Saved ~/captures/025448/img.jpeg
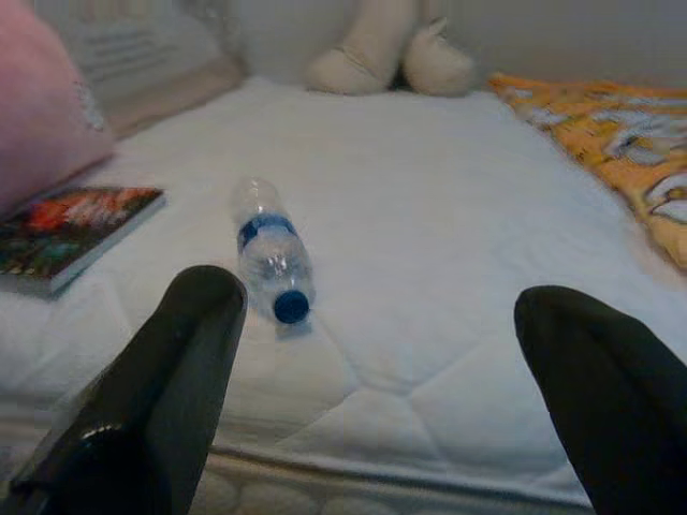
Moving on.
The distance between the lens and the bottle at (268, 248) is 39 centimetres.
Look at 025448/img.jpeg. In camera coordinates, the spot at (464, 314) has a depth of 38 centimetres.
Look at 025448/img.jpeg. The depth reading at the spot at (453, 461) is 32 centimetres.
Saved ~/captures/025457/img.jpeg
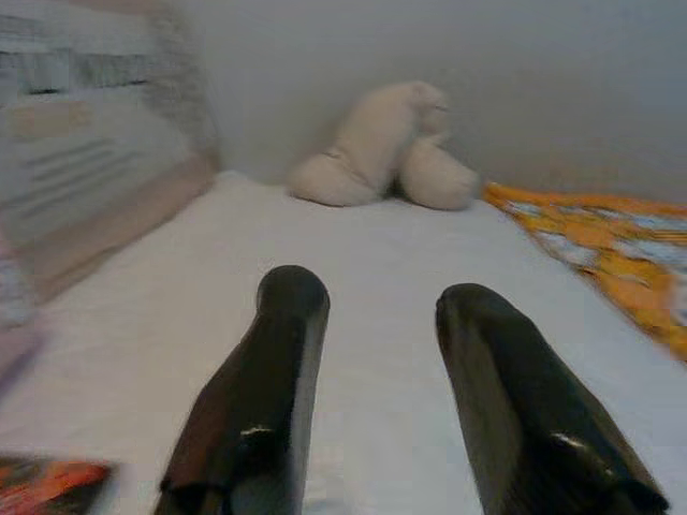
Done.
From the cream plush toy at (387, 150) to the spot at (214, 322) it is 64 centimetres.
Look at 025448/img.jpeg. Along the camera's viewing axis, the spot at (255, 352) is 36 centimetres out.
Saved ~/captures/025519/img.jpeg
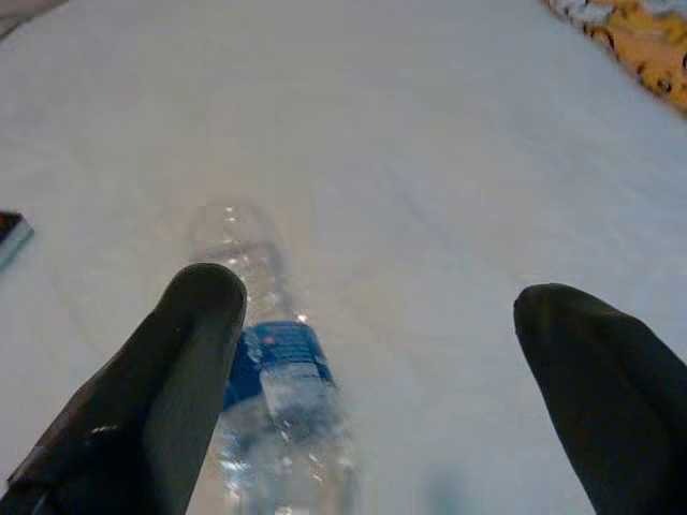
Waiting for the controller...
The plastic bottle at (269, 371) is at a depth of 20 centimetres.
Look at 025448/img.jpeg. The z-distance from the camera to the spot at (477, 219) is 54 centimetres.
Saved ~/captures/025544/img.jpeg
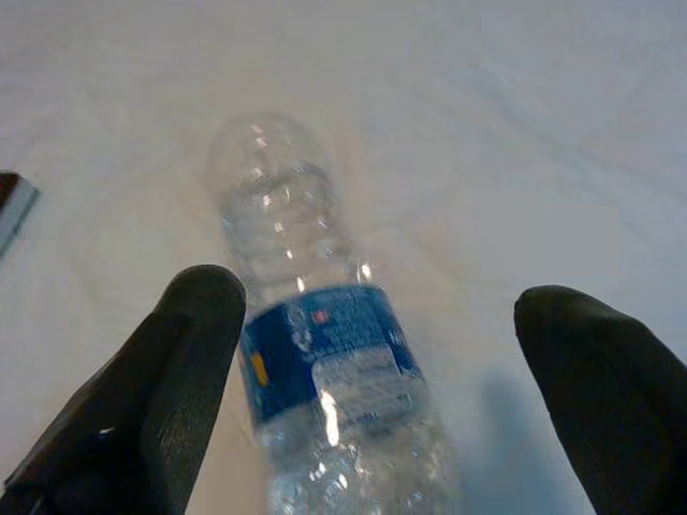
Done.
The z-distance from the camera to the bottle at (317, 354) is 14 centimetres.
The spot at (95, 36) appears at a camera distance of 37 centimetres.
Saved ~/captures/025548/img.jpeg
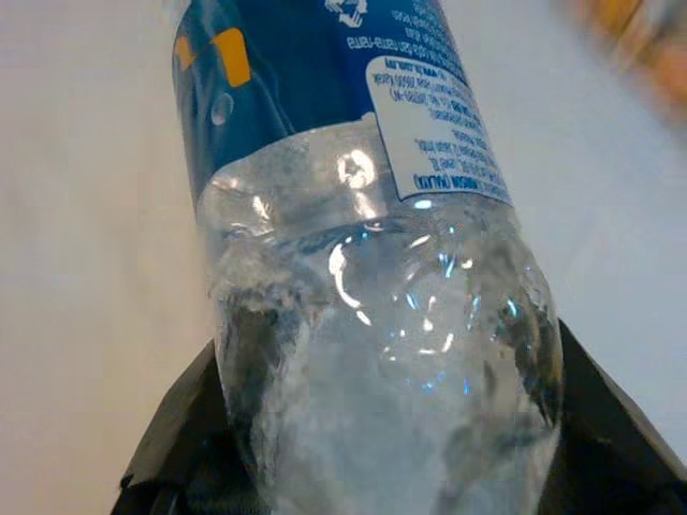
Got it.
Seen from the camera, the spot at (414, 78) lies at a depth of 7 centimetres.
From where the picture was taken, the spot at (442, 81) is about 7 centimetres away.
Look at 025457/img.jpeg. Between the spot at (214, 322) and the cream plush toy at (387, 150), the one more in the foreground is the spot at (214, 322).
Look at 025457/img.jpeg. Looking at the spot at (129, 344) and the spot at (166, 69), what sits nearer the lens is the spot at (129, 344).
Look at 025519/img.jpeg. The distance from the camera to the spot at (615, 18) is 69 centimetres.
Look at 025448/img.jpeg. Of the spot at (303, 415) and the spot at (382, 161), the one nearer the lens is the spot at (303, 415).
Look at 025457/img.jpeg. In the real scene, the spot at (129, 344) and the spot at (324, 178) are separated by 64 centimetres, point to point.
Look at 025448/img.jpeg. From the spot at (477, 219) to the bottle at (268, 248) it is 28 centimetres.
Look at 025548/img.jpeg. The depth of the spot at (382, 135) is 7 centimetres.
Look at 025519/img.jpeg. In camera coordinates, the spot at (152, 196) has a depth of 36 centimetres.
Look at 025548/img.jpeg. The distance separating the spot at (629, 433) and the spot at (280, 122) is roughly 7 centimetres.
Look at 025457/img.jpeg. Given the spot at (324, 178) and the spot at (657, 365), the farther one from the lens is the spot at (324, 178).
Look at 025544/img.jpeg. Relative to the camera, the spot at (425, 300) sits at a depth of 20 centimetres.
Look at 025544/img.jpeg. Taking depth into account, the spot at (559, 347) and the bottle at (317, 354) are 8 centimetres apart.
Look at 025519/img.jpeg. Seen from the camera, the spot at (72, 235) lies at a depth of 33 centimetres.
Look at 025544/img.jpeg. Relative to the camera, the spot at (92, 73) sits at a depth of 33 centimetres.
